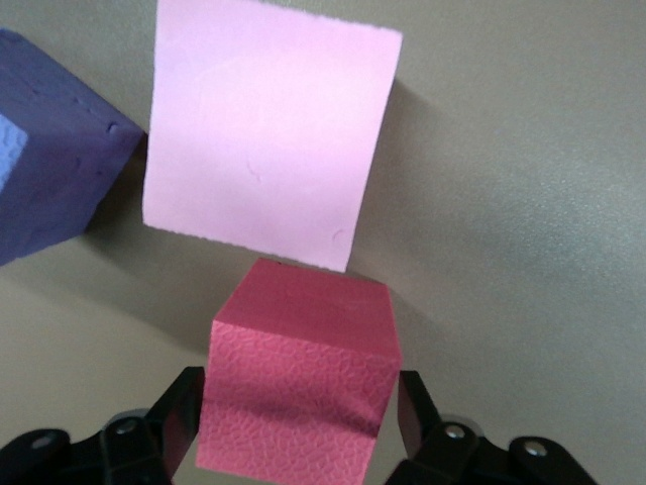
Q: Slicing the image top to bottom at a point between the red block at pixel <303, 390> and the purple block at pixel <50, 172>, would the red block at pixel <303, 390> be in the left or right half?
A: right
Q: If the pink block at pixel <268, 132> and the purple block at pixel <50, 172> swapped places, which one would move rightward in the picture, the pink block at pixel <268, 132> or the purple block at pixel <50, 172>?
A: the purple block
